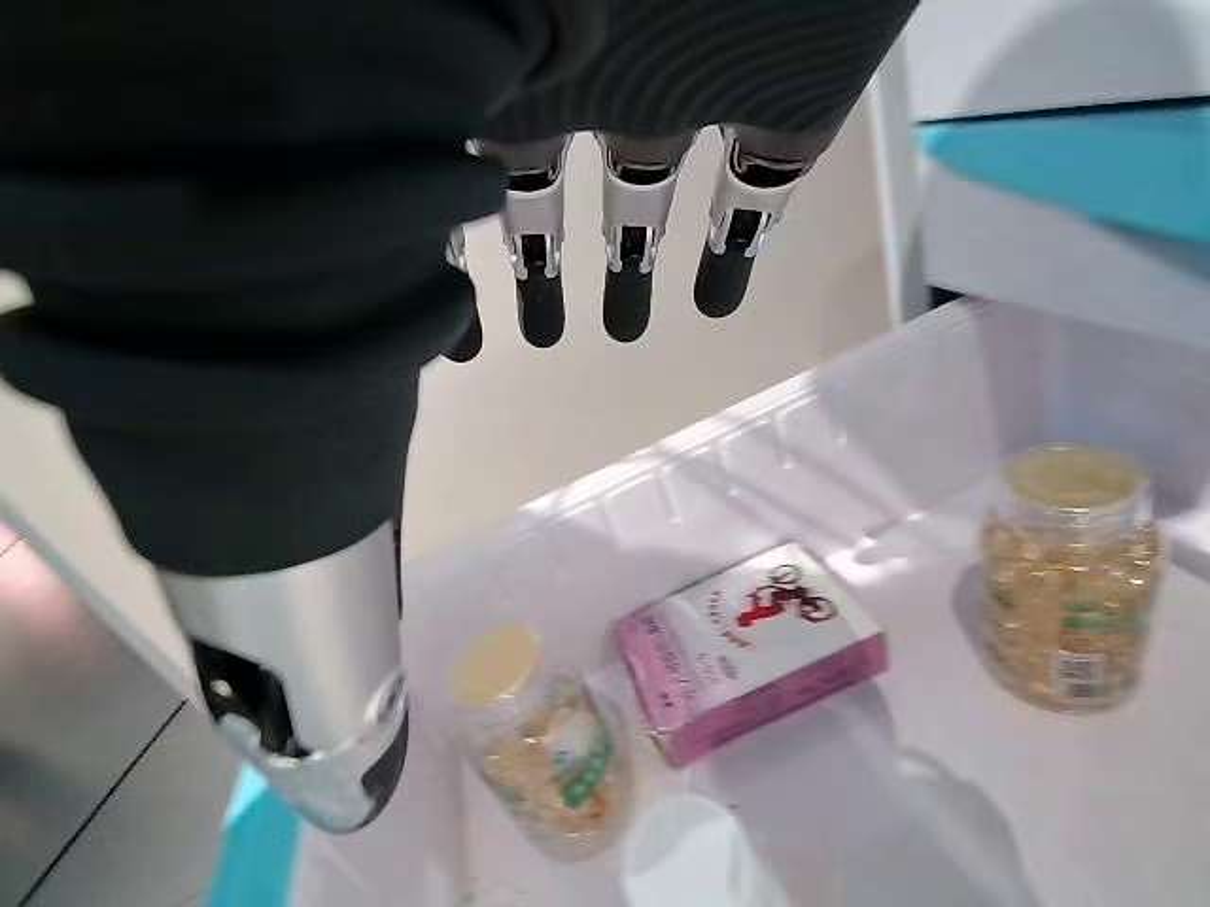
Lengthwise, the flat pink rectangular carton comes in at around 11.0 cm.
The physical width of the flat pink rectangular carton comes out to 7.6 cm.
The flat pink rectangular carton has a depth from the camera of 26.6 cm.
